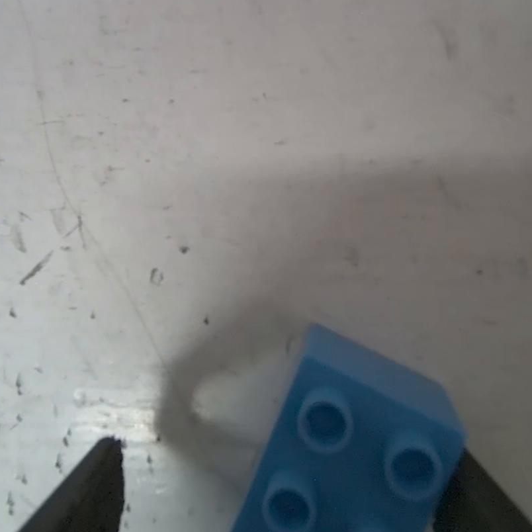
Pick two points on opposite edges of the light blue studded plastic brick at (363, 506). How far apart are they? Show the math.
Physical size ≈ 3.1 cm
Edge pixels: (258, 465), (423, 530)
Size in pixels = √((423 − 258)² + (530 − 465)²) = 177 px
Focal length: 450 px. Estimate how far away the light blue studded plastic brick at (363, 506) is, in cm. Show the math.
Depth = focal length × physical size ÷ size in pixels = 450 × 3.1 ÷ 177 = 7.9 cm
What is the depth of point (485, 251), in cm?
9.4
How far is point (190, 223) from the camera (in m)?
0.104
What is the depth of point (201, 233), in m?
0.104
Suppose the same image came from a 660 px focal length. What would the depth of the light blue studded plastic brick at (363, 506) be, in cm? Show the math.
Depth = focal length × physical size ÷ size in pixels = 660 × 3.1 ÷ 177 = 11.6 cm
